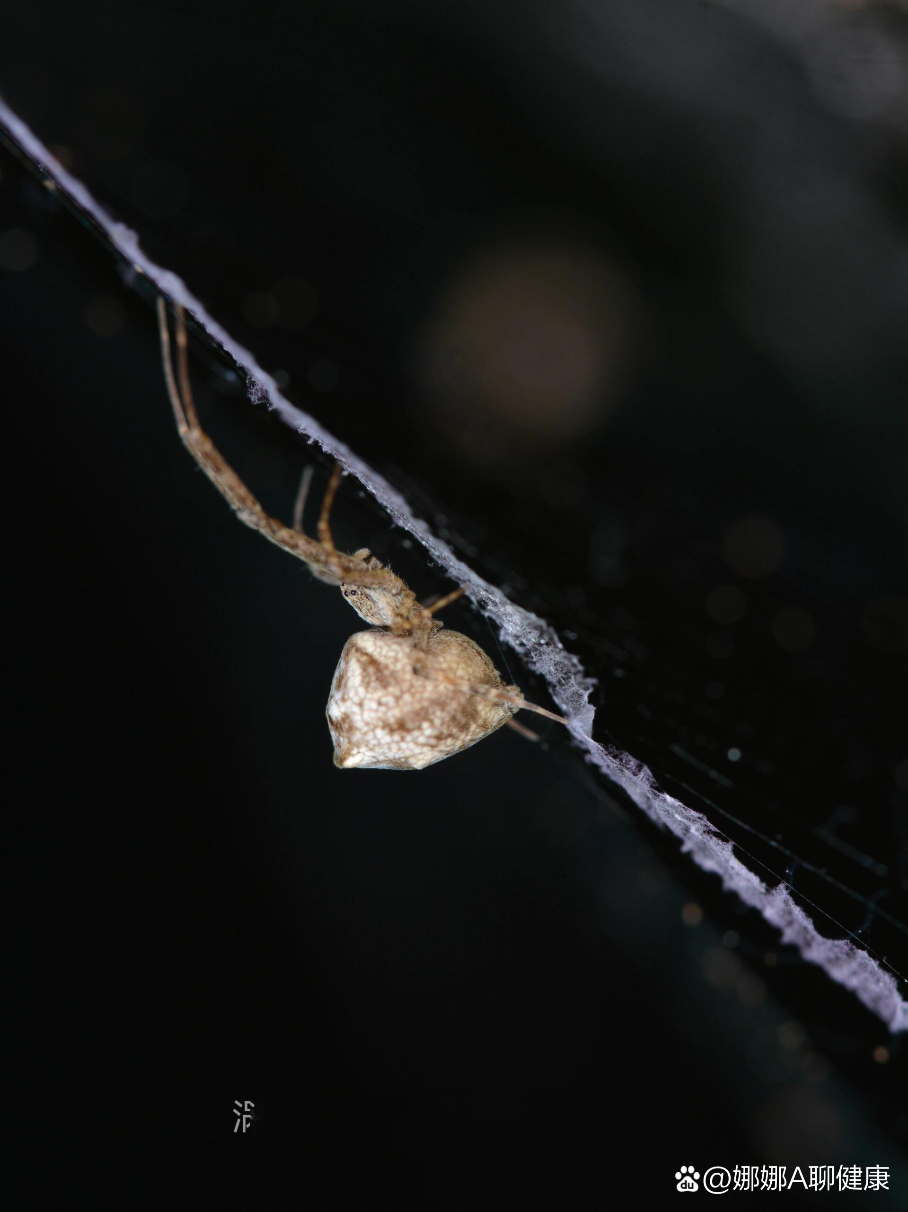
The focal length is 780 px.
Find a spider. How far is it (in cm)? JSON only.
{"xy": [404, 641], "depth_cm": 1.5}
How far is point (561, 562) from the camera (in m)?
0.01
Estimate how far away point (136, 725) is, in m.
0.02
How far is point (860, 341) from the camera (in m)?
0.01
